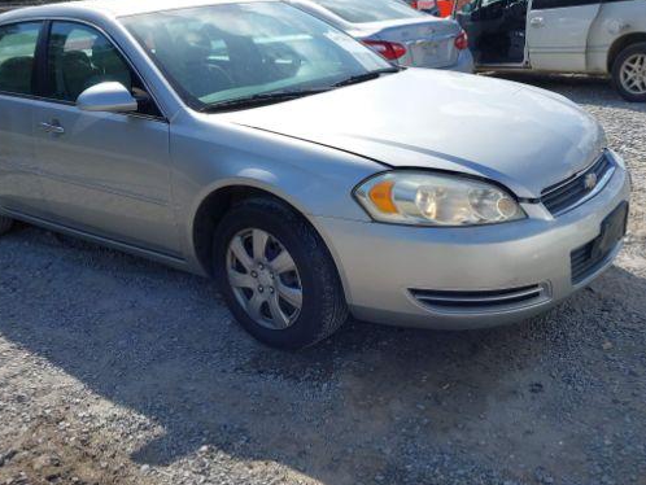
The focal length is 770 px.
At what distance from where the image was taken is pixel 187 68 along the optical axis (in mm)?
3799

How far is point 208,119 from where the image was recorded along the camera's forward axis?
11.6 feet

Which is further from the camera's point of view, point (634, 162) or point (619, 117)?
point (619, 117)

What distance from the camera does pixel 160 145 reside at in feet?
12.0

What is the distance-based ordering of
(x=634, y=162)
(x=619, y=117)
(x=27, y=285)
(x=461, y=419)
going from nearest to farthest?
1. (x=461, y=419)
2. (x=27, y=285)
3. (x=634, y=162)
4. (x=619, y=117)

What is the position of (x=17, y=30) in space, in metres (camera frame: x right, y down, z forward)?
(-1.84, -1.28, 4.62)

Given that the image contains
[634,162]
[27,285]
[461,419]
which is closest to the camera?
[461,419]

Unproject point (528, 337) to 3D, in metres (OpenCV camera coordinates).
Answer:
(0.94, 0.43, 3.53)

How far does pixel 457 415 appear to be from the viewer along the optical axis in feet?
9.92

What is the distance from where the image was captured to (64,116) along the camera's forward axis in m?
4.14

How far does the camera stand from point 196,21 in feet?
13.4

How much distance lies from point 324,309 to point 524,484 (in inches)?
41.4

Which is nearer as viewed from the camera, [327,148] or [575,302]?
[327,148]

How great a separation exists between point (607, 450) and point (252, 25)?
2.83 metres

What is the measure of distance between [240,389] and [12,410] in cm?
99

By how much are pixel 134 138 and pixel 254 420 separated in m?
1.54

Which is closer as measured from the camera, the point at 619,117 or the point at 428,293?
the point at 428,293

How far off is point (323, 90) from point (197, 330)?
1363mm

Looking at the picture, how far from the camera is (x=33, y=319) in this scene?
4170mm

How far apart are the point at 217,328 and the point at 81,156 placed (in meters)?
1.18

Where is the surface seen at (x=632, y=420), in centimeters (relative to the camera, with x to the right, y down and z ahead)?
(116, 67, 291)

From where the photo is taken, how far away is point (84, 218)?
4282mm

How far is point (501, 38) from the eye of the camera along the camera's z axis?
10276 millimetres
